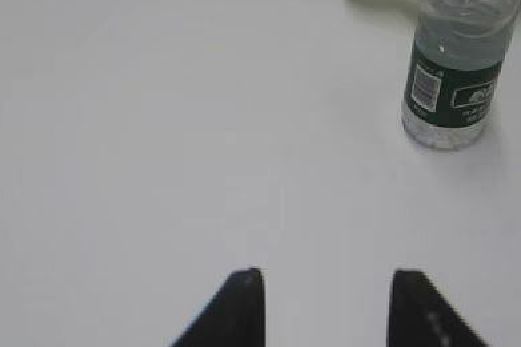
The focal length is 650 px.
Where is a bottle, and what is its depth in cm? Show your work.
Location: (468, 2)
Edge pixels: (420, 7), (512, 28)
Span in the image = √((512 − 420)² + (28 − 7)²) = 94 px
Physical span ≈ 5.5 cm
Distance from the camera = focal length × physical span / span in the image = 650 × 5.5 / 94 = 38.0 cm
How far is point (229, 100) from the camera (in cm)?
48.7
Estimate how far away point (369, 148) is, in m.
0.46
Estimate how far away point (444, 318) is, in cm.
9.8
